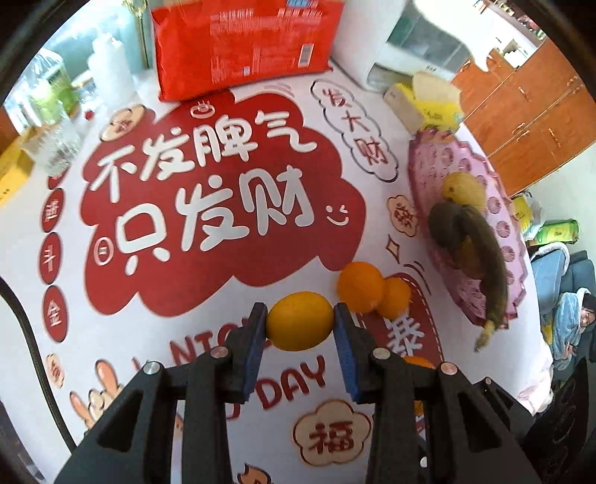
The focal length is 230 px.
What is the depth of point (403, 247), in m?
0.250
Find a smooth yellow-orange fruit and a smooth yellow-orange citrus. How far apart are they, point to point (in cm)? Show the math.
Smooth yellow-orange fruit: pixel (301, 319), depth: about 10.6 cm
Smooth yellow-orange citrus: pixel (394, 303), depth: about 19.1 cm
Gap across the image: about 8.7 cm
Depth gap = 19.1 - 10.6 = 8.5 cm
Total distance = sqrt(gap across the image^2 + depth gap^2) = sqrt(8.7^2 + 8.5^2) = 12.2 cm
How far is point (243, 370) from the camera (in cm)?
7.2
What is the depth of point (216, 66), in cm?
21.0
